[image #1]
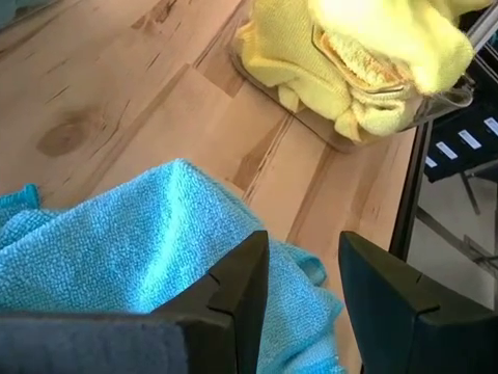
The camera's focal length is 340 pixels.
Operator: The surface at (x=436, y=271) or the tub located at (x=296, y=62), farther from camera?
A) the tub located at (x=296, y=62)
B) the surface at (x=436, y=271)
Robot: B
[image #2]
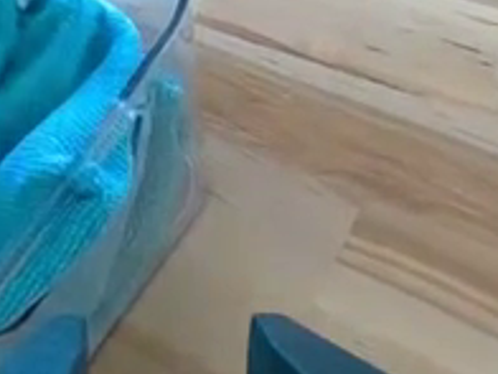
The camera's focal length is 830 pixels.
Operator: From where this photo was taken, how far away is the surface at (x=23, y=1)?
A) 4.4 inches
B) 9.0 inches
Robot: B
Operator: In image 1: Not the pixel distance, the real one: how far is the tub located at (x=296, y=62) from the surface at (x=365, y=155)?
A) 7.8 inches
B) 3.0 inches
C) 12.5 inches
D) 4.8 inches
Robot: D
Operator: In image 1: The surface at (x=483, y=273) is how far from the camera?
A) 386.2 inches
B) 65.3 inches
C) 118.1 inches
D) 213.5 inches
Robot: B
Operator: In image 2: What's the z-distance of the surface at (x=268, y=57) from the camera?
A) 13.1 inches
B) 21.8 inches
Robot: A
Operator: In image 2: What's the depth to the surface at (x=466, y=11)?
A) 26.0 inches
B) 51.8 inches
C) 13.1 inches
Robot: C
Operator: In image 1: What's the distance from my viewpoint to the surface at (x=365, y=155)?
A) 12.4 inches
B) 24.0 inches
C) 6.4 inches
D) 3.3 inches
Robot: A
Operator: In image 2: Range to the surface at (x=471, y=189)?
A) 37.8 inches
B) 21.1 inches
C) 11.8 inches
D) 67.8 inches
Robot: C
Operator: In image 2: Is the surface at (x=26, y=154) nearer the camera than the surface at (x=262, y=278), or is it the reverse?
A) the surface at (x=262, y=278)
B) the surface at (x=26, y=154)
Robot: B
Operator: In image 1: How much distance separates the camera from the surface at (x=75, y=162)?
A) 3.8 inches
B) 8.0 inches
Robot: B
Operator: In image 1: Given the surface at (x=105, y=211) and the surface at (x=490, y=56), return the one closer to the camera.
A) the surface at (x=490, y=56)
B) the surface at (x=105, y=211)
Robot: B
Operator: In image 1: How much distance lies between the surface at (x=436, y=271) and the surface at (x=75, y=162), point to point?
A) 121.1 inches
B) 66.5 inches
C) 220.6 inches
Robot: B
